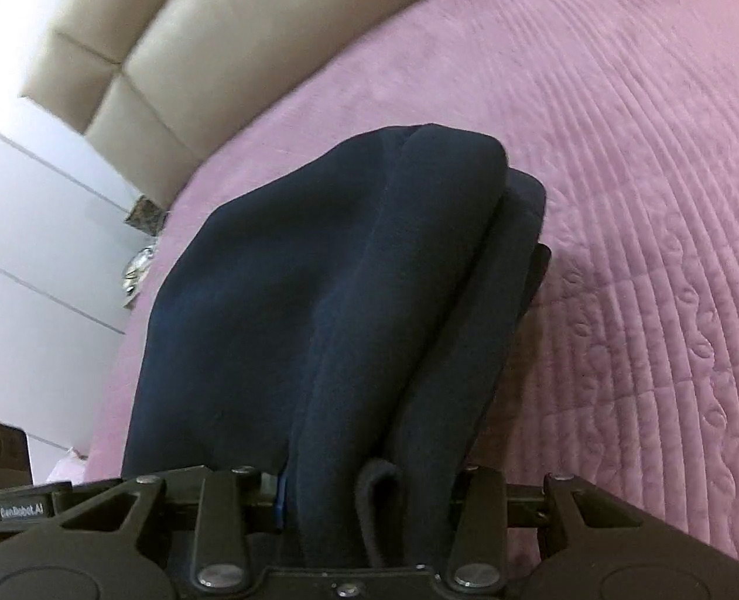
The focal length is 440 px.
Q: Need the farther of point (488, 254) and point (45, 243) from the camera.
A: point (45, 243)
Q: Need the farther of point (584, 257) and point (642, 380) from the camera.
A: point (584, 257)
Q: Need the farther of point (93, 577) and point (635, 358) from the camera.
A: point (635, 358)
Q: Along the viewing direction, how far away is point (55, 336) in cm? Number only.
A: 117.7
